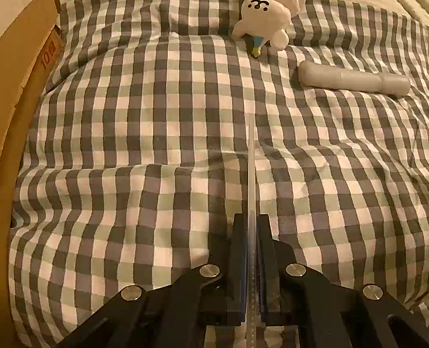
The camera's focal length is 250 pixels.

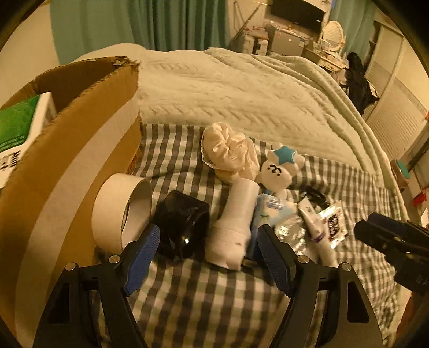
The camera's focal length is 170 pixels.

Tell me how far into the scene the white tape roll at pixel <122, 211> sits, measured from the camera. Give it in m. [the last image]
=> 0.113 m
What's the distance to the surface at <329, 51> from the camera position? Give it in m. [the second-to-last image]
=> 0.206 m
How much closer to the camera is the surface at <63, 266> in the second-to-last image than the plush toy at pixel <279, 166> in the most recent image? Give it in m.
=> 0.076 m
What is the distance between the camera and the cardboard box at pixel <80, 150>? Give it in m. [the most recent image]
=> 0.085 m
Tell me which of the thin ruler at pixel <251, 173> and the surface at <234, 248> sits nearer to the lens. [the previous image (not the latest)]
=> the surface at <234, 248>
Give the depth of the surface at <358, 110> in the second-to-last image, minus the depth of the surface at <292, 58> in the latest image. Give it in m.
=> -0.268 m
